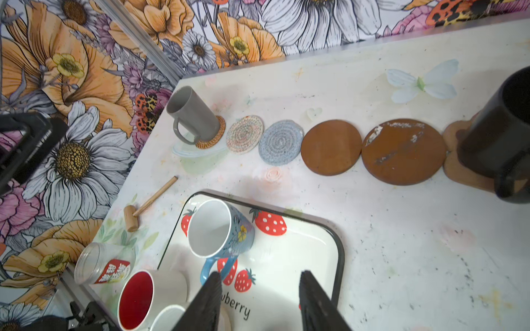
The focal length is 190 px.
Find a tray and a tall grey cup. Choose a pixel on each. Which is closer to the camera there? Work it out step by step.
Tray: at (308, 248), depth ≈ 30.4 cm
Tall grey cup: at (186, 107), depth ≈ 42.4 cm
Comparison: 30.4 < 42.4
Closer to the camera: tray
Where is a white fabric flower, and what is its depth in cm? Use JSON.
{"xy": [80, 178], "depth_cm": 58.6}
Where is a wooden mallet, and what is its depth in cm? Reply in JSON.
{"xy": [131, 214], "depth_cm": 51.4}
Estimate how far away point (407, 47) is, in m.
0.376
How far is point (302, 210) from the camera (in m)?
0.337
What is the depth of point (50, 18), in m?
0.495
